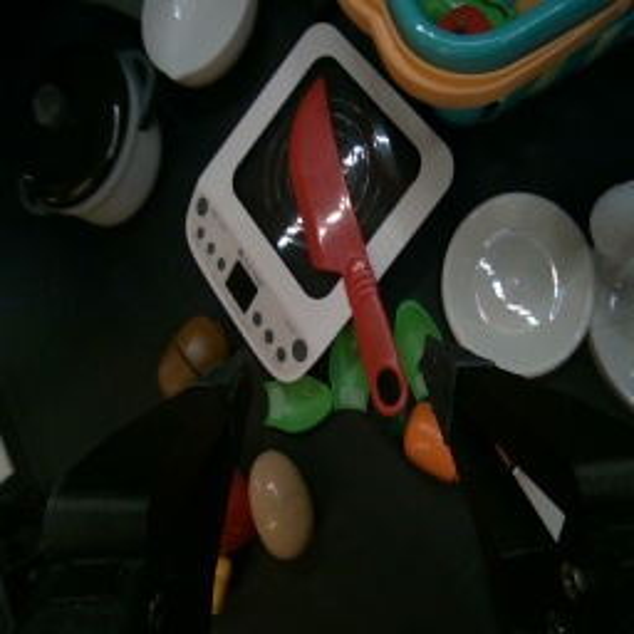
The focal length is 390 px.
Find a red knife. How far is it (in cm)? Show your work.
Location: (375, 335)
Endpoints: (313, 259), (363, 245)
Apparent span = √((363 - 313)² + (259 - 245)²) = 52 px
Real span ≈ 3.7 cm
Depth = focal length · real span / apparent span = 390 · 3.7 / 52 = 27.8 cm
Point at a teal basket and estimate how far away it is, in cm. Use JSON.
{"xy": [484, 50], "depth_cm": 18.0}
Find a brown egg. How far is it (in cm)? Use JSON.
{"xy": [281, 508], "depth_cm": 26.6}
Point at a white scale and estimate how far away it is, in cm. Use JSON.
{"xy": [243, 278], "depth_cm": 30.1}
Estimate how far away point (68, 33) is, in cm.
42.5
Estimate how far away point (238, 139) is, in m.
0.308
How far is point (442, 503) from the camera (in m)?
0.271
